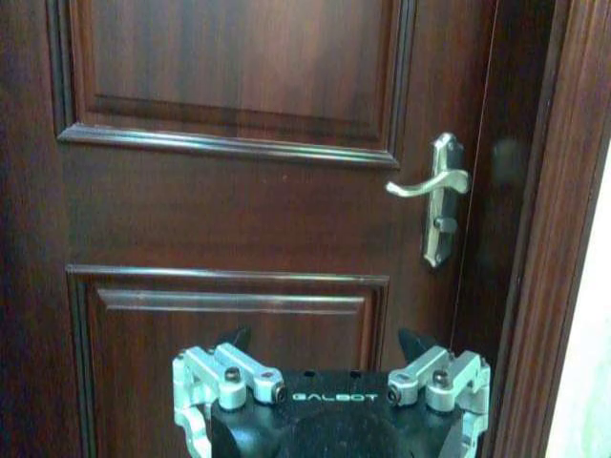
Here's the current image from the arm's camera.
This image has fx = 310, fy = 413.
Which of pixel column 525, row 298 or pixel column 455, row 277 is the shorter distance from the camera?
Options: pixel column 525, row 298 | pixel column 455, row 277
pixel column 525, row 298
Which of pixel column 32, row 240 or pixel column 594, row 137 is the shorter distance from the camera?
Options: pixel column 594, row 137 | pixel column 32, row 240
pixel column 594, row 137
Which of pixel column 127, row 291 or pixel column 105, row 35 is the shorter distance from the camera?
Options: pixel column 127, row 291 | pixel column 105, row 35
pixel column 105, row 35
